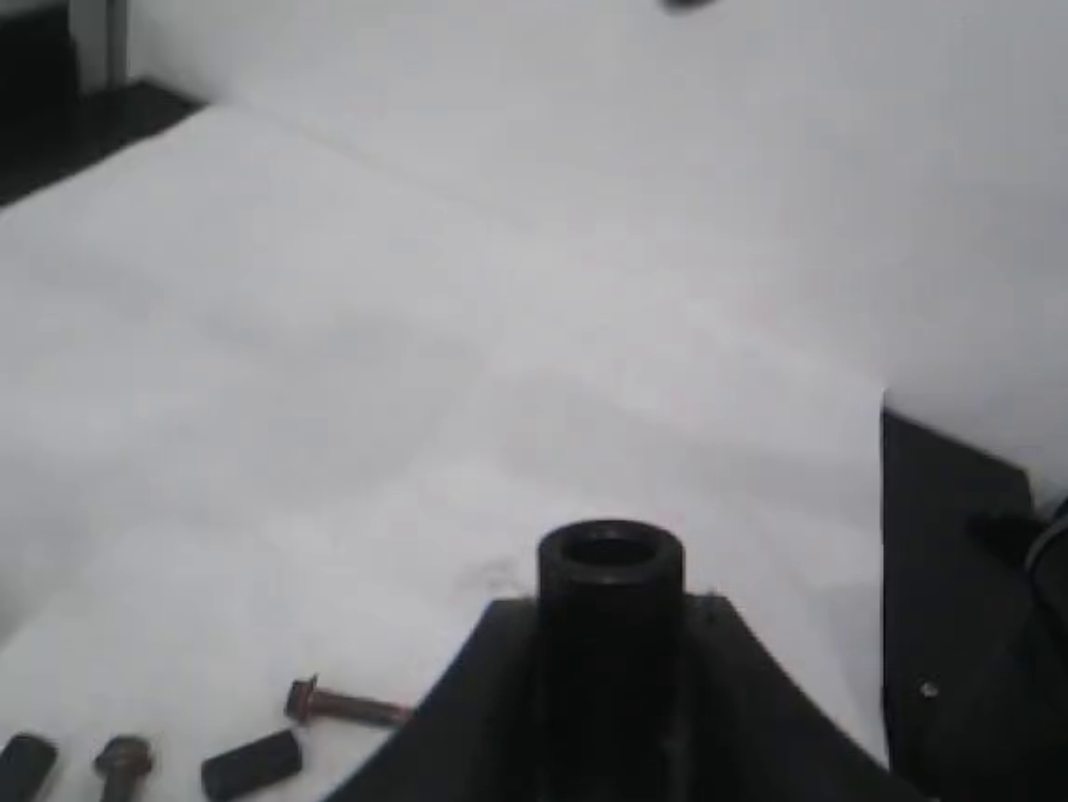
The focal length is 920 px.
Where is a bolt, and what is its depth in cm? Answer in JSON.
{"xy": [345, 707], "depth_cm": 37.7}
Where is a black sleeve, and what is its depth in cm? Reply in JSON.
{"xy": [612, 700], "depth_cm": 10.4}
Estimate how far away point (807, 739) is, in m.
0.08
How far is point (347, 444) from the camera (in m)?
0.49
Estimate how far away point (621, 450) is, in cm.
54.9
